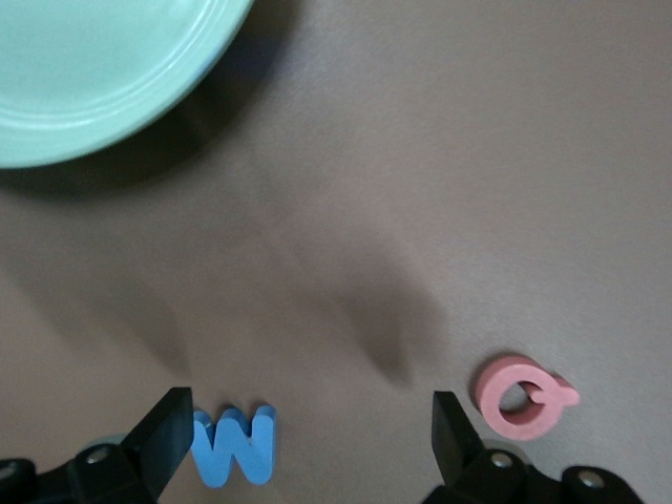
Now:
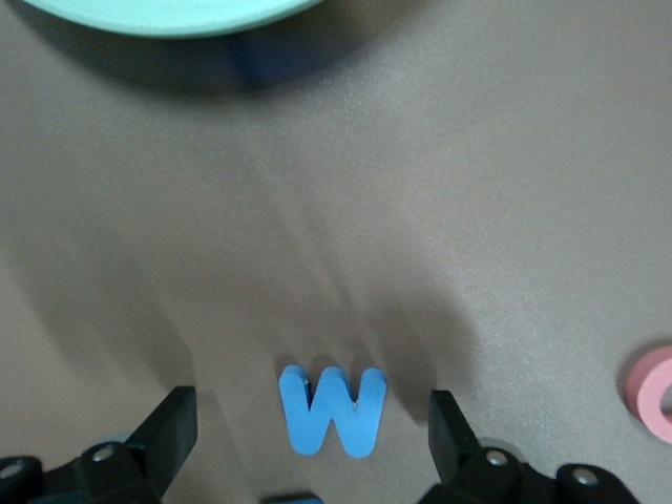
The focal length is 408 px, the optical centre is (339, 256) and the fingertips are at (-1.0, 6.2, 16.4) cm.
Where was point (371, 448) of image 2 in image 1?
[269, 474]
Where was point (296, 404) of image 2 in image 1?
[200, 446]
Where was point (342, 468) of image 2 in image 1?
[251, 494]
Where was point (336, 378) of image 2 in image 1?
[231, 419]
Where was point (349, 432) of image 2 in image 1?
[248, 463]
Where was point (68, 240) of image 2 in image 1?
out of view
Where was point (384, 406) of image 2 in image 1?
[275, 437]
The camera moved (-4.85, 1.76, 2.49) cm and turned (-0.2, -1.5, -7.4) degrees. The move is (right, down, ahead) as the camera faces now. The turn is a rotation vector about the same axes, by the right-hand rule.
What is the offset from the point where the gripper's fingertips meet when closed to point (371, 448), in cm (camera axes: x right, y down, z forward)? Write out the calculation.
Match in image 1: (269, 474)
Lens distortion: small
With the camera's turn undone = (269, 474) rotated by (0.2, 1.5, 7.4) degrees = (253, 461)
Disparity in x = 253 − 371 = -118 px
Pixels from centre = 253 − 339 = -86 px
Depth = (focal length × move right − pixels from centre × move ahead) ÷ disparity = (408 × (-4.85) − (-86) × 2.49) ÷ (-118) = (-1978.8 − (-214.14)) ÷ (-118) = -1764.66 ÷ (-118) = 15.0 cm
Right of the camera = (x − centre x) × depth ÷ focal length = (371 − 339) × 15.0 ÷ 408 = 1.2 cm
Down from the camera = (y − centre y) × depth ÷ focal length = (448 − 256) × 15.0 ÷ 408 = 7.1 cm
Offset = (right, down, depth) − fingertips = (1.2, 7.1, 15.0) − (-1.0, 6.2, 16.4) = (2.2, 0.9, -1.4) cm
Would closing now pinch that exact spot? maybe
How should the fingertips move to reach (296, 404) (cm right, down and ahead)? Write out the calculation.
Match in image 1: (200, 446)
Lens distortion: small
With the camera's turn undone = (200, 446) rotated by (0.2, 1.5, 7.4) degrees = (189, 424)
Disparity in x = 189 − 296 = -107 px
Pixels from centre = 189 − 339 = -150 px
Depth = (focal length × move right − pixels from centre × move ahead) ÷ disparity = (408 × (-4.85) − (-150) × 2.49) ÷ (-107) = (-1978.8 − (-373.5)) ÷ (-107) = -1605.3 ÷ (-107) = 15.0 cm
Right of the camera = (x − centre x) × depth ÷ focal length = (296 − 339) × 15.0 ÷ 408 = -1.6 cm
Down from the camera = (y − centre y) × depth ÷ focal length = (404 − 256) × 15.0 ÷ 408 = 5.4 cm
Offset = (right, down, depth) − fingertips = (-1.6, 5.4, 15.0) − (-1.0, 6.2, 16.4) = (-0.6, -0.8, -1.4) cm
Would closing now pinch that exact spot? yes
